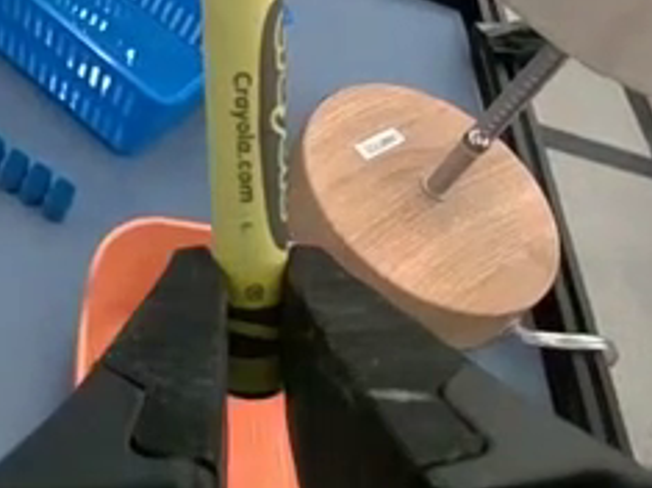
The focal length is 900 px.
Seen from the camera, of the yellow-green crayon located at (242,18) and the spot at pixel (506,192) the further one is the spot at pixel (506,192).
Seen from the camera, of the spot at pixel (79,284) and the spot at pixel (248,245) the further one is the spot at pixel (79,284).
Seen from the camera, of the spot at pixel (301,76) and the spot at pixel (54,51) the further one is the spot at pixel (301,76).
